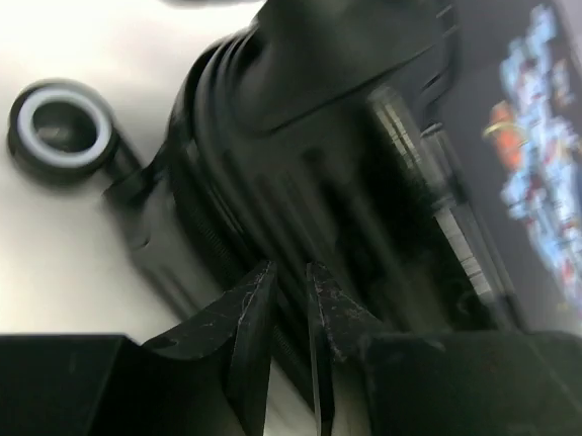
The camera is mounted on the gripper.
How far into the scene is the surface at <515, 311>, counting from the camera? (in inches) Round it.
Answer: ~6in
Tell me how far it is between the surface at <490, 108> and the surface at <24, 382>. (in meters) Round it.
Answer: ~0.20m
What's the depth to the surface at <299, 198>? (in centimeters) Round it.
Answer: ~16cm
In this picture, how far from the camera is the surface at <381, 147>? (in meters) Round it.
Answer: ~0.14m
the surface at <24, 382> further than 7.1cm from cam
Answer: No
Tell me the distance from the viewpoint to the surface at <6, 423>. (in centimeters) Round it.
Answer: ~3cm
